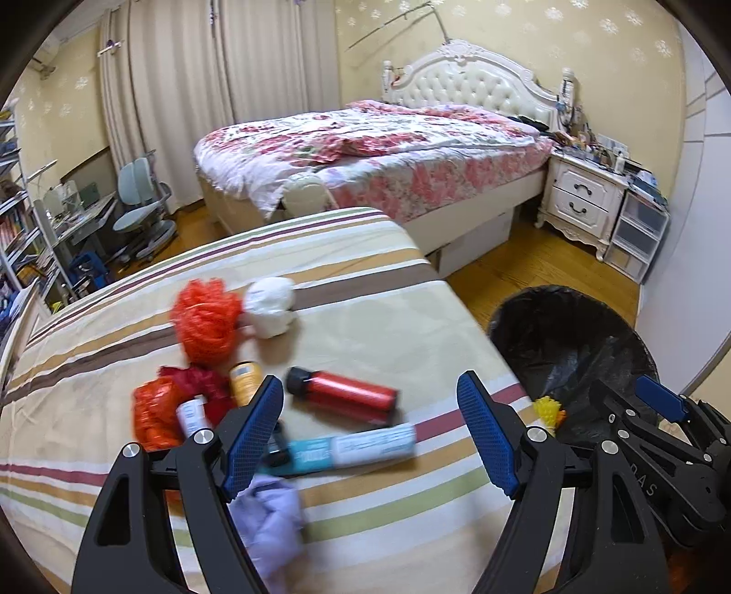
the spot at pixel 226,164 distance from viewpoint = 85.4cm
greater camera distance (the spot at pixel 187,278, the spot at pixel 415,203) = the spot at pixel 415,203
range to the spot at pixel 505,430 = 7.4cm
